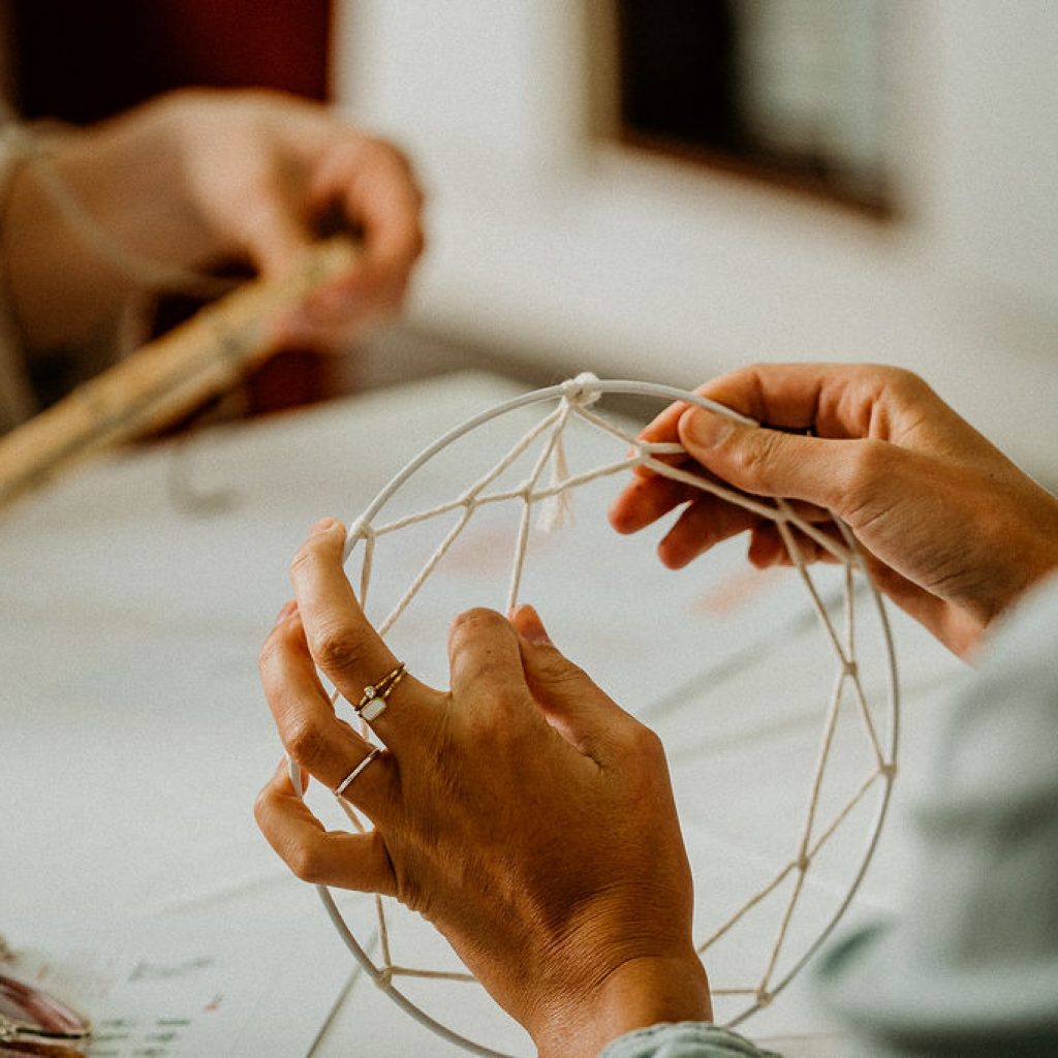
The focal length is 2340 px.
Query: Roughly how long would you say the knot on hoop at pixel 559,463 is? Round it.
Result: ~5 centimetres.
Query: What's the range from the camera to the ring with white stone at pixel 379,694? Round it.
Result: ~58 centimetres.
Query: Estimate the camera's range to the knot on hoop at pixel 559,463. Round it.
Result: ~66 centimetres.
